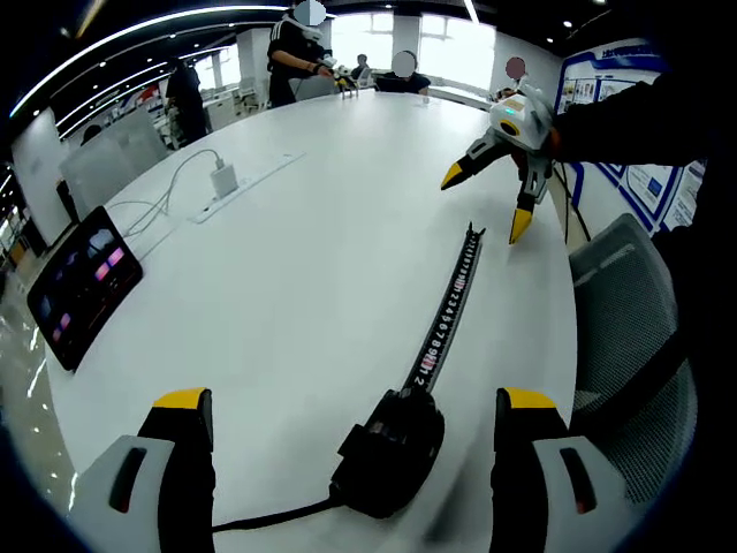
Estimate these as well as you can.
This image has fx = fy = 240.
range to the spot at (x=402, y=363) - 0.215 metres
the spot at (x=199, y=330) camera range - 0.222 metres
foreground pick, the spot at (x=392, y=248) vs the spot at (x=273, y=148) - The spot at (x=392, y=248)
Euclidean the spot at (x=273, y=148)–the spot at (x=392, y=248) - 0.479 metres
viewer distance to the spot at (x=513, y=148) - 0.260 metres
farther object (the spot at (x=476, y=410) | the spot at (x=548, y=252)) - The spot at (x=548, y=252)
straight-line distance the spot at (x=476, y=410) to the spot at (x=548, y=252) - 0.304 metres
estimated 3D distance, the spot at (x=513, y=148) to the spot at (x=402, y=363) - 0.322 metres
